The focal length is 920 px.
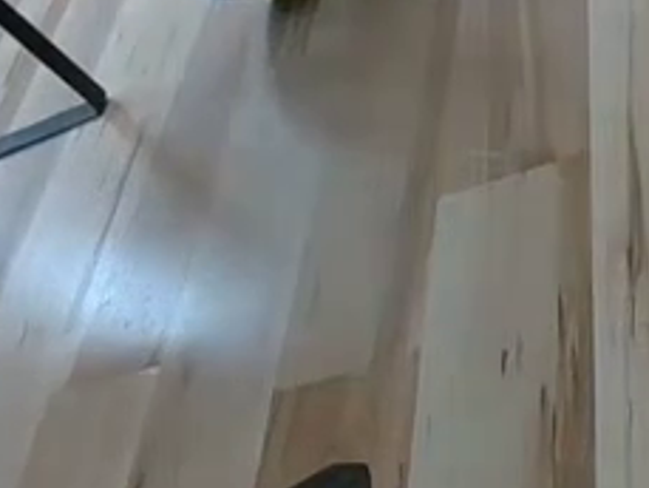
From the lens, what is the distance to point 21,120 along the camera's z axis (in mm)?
437

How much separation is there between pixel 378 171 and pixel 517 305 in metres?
0.08

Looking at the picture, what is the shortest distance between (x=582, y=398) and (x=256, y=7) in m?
0.24

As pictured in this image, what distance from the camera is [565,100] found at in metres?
0.24

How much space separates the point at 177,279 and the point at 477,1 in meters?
0.13

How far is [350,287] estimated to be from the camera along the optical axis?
24.8 centimetres

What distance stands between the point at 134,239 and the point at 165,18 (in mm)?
131

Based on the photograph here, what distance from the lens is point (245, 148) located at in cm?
32.0

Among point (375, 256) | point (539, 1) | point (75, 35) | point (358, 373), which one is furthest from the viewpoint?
point (75, 35)

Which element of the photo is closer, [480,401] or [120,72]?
[480,401]

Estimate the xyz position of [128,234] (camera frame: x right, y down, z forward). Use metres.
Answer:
(-0.062, -0.002, 0.330)

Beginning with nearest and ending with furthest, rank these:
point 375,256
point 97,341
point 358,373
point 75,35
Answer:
point 358,373, point 375,256, point 97,341, point 75,35

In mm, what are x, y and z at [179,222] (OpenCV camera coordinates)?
(-44, -6, 316)

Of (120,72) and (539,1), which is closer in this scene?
(539,1)

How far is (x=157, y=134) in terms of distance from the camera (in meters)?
0.36

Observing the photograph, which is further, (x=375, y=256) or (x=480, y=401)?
(x=375, y=256)

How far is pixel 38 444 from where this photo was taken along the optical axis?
0.29 metres

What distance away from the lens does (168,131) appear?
1.176 feet

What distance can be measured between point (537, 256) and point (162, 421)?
0.11 meters

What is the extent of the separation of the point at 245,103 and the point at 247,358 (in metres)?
0.12

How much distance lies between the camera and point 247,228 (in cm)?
29.1

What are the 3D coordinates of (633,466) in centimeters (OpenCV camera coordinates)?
(5.8, 4.2, 16.6)

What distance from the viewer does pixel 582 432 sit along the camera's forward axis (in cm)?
17.8
